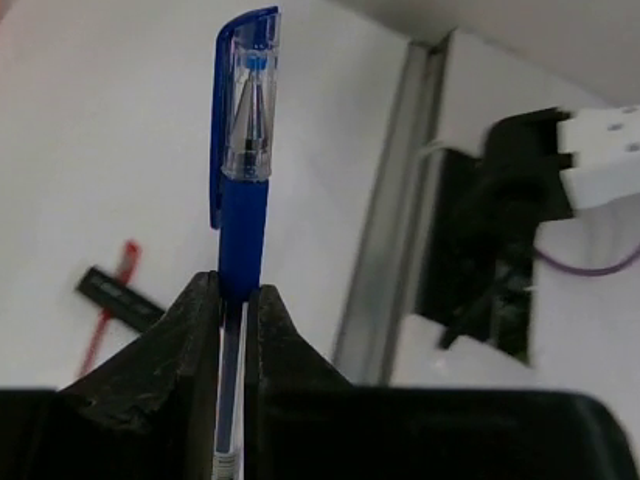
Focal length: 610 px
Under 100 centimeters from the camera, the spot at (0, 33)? yes
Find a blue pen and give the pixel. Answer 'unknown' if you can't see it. (241, 182)
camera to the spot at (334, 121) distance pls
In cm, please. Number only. 62
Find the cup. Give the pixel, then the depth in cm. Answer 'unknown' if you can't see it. unknown
